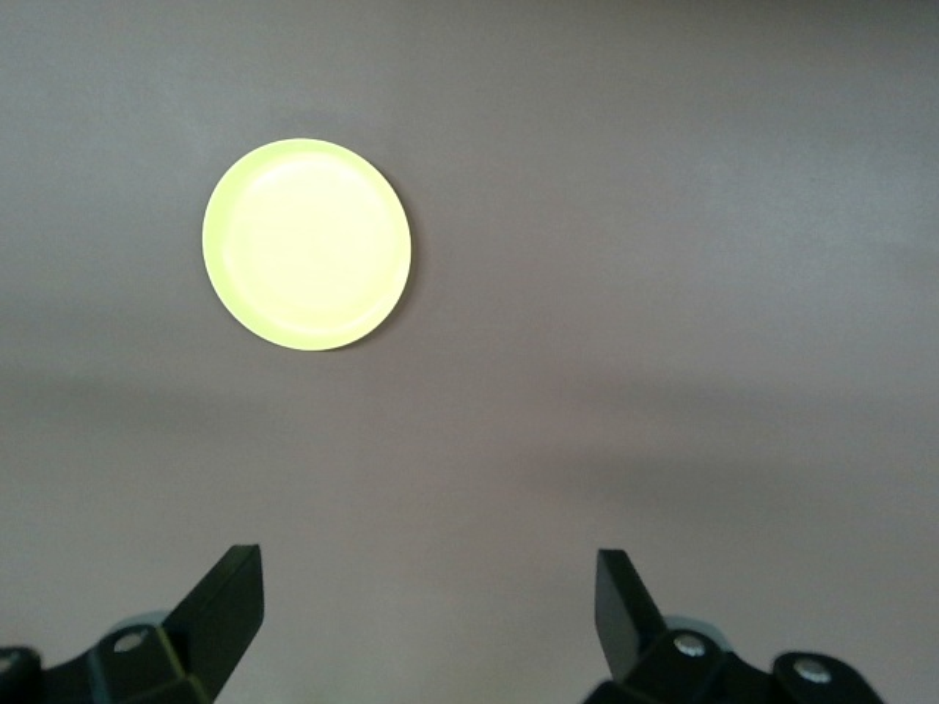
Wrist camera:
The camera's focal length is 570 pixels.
[request] the yellow plate how wide
Answer in centimetres. Tell me briefly.
[reply] The yellow plate is approximately 18.5 centimetres in width.
